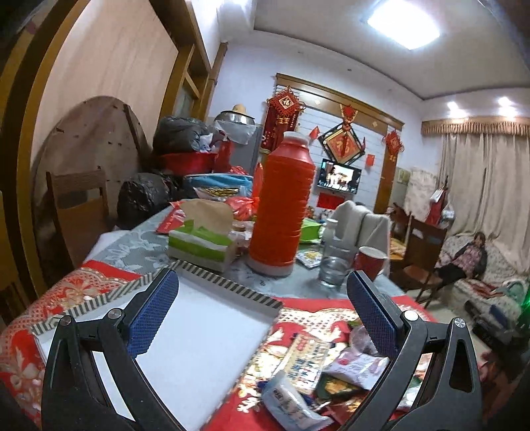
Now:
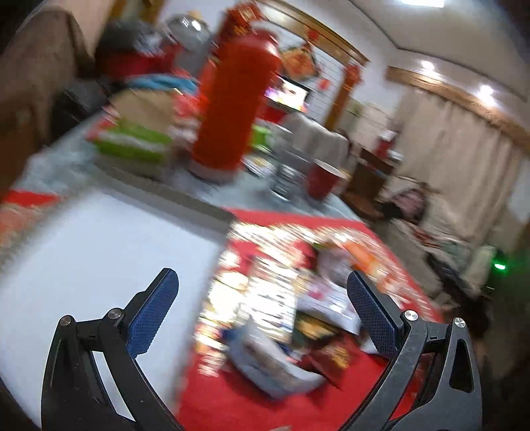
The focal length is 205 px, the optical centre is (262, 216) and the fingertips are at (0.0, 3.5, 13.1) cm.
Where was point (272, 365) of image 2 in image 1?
[292, 407]
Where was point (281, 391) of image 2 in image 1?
[296, 427]
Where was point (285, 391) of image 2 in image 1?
[299, 428]
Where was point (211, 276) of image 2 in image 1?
[260, 347]
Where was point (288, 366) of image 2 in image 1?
[305, 409]
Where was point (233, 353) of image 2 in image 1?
[264, 398]
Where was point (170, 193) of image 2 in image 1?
[229, 284]
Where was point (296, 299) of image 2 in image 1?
[326, 365]
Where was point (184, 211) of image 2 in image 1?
[241, 299]
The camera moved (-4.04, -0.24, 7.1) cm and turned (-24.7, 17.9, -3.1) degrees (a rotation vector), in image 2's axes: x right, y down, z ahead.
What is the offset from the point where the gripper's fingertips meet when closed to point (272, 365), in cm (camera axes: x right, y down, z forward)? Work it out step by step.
Same point in image 1: (292, 407)
Lens distortion: too large to triangulate
Depth ≈ 12.8 cm
Right of the camera ≈ 0.8 cm
Down from the camera ≈ 11.6 cm
From the fingertips = (right, down, depth) - fingertips = (0.8, 11.6, 12.8) - (0.0, 3.5, 13.1) = (0.8, 8.1, -0.3) cm
Between the fingers? no
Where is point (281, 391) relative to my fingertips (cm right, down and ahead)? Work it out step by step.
Same point in image 1: (296, 427)
Lens distortion: too large to triangulate
Depth ≈ 11.9 cm
Right of the camera ≈ 1.6 cm
Down from the camera ≈ 14.0 cm
From the fingertips = (right, down, depth) - fingertips = (1.6, 14.0, 11.9) - (0.0, 3.5, 13.1) = (1.6, 10.5, -1.2) cm
Between the fingers? no
